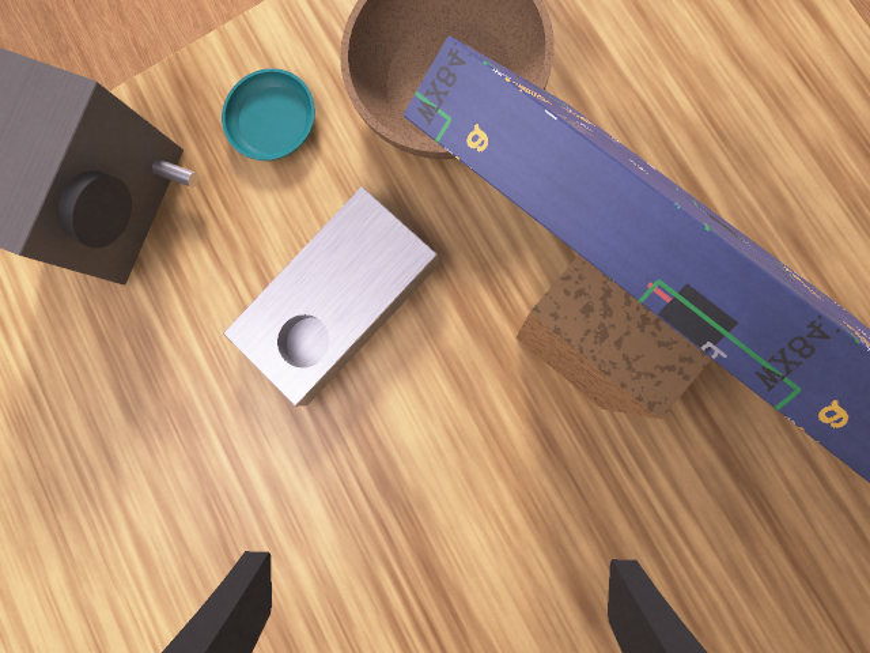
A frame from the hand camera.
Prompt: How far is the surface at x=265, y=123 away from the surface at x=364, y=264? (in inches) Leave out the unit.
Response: 4.4

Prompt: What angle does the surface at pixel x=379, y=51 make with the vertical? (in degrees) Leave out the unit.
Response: 45

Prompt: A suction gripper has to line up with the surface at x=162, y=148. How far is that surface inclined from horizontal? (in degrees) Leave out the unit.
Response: 90

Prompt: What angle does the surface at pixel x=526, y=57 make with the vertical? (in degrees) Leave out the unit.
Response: 41

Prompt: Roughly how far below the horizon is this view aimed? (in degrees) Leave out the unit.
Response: 82

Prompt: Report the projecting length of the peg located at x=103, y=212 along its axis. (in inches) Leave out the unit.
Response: 0.3

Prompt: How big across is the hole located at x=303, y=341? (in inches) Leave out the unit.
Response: 1.1

